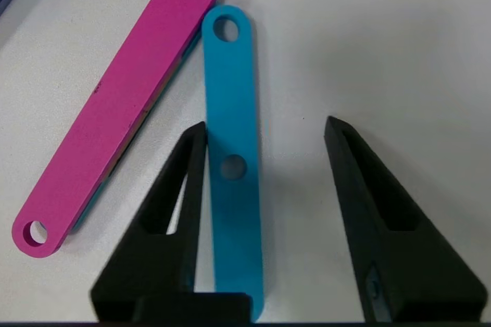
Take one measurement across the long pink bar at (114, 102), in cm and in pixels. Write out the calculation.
Real size ≈ 2.0 cm
Edge pixels: (94, 90), (142, 120)
Size in the image = √((142 − 94)² + (120 − 90)²) = 57 px
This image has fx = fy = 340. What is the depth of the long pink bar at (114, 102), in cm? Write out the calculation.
Depth = focal length × real size / size in the image = 340 × 2.0 / 57 = 11.9 cm
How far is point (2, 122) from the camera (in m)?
0.138
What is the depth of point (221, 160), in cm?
12.4
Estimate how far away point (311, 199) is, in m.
0.129
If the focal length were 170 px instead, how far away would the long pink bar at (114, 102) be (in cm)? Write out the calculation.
Depth = focal length × real size / size in the image = 170 × 2.0 / 57 = 6.0 cm
